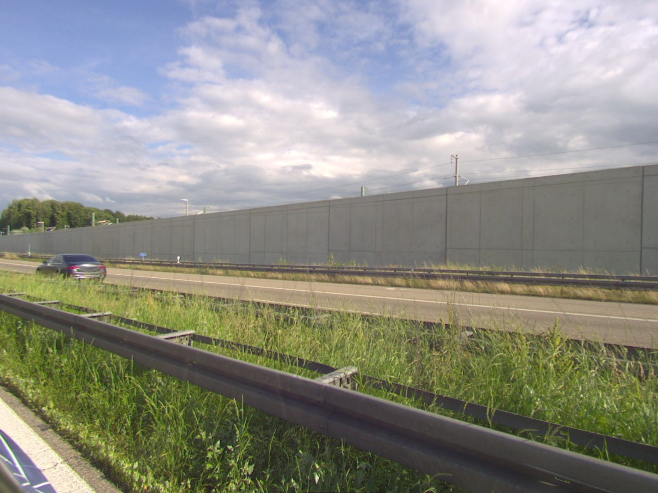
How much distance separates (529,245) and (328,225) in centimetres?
1498

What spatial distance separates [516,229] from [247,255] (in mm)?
24576

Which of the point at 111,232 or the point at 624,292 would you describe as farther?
the point at 111,232

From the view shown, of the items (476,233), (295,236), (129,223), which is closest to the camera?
(476,233)

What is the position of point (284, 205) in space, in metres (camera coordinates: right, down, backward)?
(-3.87, -3.53, -36.06)

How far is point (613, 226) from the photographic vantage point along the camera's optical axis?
20178 millimetres

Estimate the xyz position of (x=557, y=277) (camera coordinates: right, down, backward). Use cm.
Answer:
(1002, 134, -1793)

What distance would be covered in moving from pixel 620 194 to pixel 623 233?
74.2 inches

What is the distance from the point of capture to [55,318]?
216 inches

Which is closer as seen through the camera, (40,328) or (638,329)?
(40,328)

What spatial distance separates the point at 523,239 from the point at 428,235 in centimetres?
586

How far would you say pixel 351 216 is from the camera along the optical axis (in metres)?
31.1

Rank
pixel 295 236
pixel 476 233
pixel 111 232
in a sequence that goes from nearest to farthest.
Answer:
pixel 476 233 < pixel 295 236 < pixel 111 232

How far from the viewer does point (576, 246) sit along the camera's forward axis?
2119 cm

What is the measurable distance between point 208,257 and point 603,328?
3969 cm

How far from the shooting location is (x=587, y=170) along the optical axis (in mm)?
20915

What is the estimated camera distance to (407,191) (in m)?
27.8

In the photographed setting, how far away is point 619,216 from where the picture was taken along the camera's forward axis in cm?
2000

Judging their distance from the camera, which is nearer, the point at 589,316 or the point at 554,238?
the point at 589,316

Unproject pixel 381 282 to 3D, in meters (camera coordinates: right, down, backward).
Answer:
(2.81, 1.85, -21.96)

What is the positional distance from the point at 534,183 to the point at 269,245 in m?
22.4

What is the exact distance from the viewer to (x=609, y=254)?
66.6 ft

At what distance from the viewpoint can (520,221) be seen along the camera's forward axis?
23054 mm
